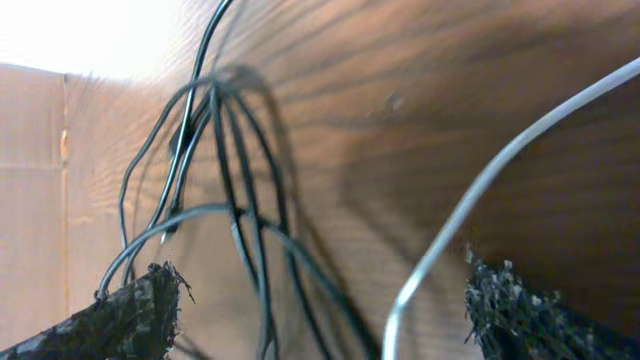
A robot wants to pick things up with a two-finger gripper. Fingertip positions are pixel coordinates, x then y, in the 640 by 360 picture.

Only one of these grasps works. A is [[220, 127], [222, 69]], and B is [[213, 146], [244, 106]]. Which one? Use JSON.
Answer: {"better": "B", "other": "slips"}

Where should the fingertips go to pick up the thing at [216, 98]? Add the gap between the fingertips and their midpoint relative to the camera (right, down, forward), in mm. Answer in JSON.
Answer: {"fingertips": [[208, 112], [235, 82]], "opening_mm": 36, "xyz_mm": [-60, -50, 205]}

